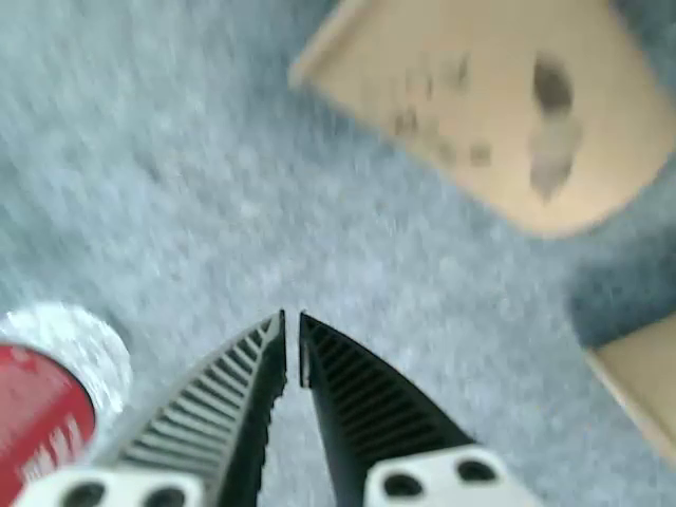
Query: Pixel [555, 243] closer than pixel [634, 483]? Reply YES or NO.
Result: YES
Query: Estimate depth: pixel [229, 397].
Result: I'd say 9.6 cm.
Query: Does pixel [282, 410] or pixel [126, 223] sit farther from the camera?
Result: Pixel [282, 410], I'd say.
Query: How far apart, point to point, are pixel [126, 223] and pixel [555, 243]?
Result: My estimate is 17.1 cm.
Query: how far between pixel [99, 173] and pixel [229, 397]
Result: approx 13.5 cm
